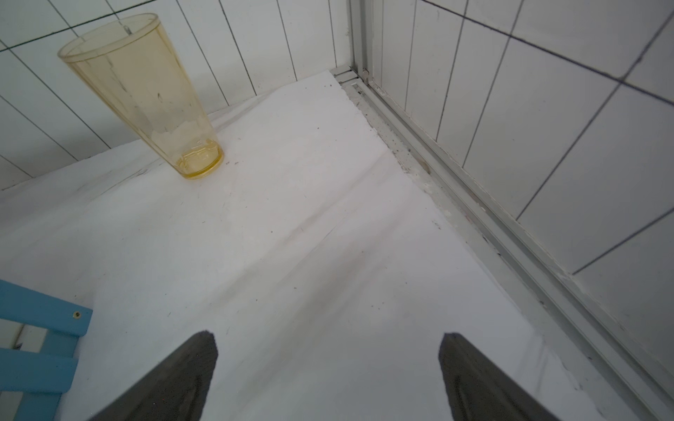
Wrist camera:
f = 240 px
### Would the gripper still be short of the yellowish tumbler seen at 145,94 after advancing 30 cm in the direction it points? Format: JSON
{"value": false}

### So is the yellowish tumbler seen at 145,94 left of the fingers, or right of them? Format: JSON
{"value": "left"}

